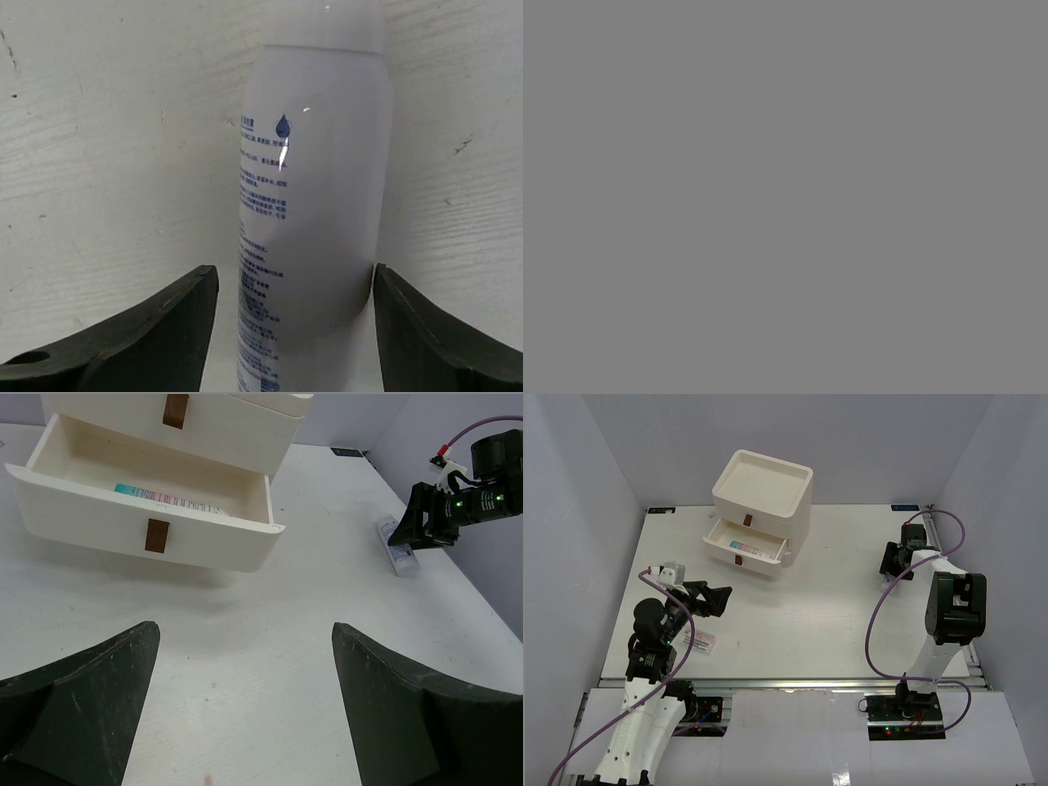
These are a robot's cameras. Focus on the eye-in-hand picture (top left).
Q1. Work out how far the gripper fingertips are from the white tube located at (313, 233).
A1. roughly 0.038 m

